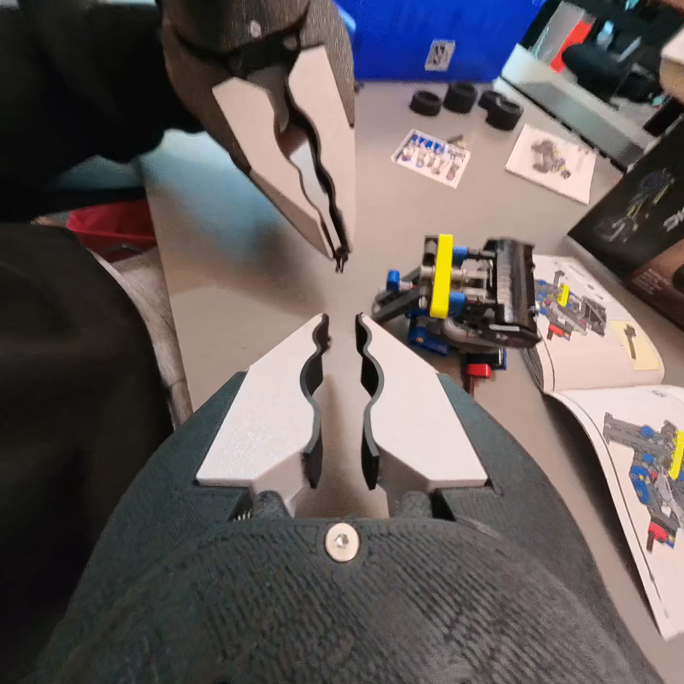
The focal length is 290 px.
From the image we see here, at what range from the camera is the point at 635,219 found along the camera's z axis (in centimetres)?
25.0

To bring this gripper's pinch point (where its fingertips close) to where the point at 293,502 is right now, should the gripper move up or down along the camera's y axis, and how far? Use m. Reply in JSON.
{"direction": "down", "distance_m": 0.096}

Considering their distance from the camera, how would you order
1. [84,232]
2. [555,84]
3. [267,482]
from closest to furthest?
1. [267,482]
2. [555,84]
3. [84,232]

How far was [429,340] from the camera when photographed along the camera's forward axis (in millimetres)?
191

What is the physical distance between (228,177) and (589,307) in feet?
1.10

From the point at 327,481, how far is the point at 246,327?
0.11 meters

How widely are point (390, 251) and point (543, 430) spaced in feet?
0.58

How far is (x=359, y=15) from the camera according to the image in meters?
0.35

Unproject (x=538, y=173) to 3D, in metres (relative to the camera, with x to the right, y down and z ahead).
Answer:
(0.244, -0.208, 0.355)

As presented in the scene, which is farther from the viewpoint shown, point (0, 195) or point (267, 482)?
point (0, 195)

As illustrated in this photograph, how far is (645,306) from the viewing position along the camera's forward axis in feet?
0.88

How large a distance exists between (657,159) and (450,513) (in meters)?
0.33

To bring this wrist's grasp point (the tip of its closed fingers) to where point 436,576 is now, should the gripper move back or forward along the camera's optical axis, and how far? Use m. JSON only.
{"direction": "back", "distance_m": 0.107}

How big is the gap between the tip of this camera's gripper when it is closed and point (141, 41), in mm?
218

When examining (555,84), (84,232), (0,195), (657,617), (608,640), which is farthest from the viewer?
(84,232)

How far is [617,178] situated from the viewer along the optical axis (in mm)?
381

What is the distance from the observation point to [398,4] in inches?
13.78

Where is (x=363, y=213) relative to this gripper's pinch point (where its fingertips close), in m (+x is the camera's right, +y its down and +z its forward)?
(0.021, -0.108, 0.119)

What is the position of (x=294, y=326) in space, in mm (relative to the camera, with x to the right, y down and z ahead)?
(-33, -11, 201)

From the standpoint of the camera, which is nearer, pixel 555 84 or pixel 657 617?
pixel 657 617

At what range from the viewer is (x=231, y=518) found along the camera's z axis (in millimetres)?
57

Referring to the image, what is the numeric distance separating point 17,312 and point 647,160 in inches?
17.51

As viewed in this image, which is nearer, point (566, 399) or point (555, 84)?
point (566, 399)

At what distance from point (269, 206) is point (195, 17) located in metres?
0.12

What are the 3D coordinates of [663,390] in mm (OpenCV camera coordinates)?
(227, 34, 203)

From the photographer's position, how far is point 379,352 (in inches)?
4.07

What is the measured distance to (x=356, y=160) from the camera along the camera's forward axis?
0.31m
